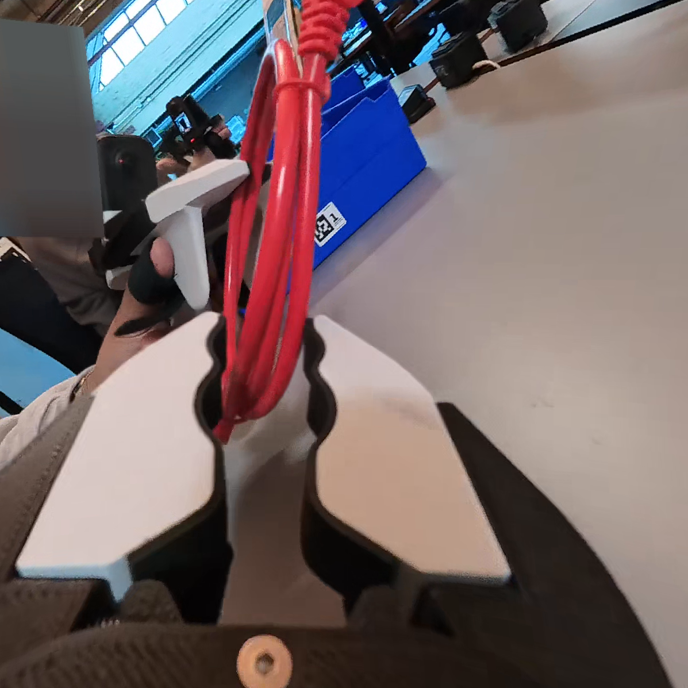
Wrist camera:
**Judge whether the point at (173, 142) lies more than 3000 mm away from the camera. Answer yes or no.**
No.

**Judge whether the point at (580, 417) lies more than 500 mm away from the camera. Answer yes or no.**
No.

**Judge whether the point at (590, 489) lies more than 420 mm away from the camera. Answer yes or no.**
No.

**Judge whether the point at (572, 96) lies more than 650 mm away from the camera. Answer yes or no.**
No.

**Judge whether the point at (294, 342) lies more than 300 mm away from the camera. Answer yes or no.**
No.

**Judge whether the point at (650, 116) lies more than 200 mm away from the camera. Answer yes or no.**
Yes.

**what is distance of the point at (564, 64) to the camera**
Approximately 514 mm.

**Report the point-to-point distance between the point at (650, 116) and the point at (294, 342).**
Around 321 mm.

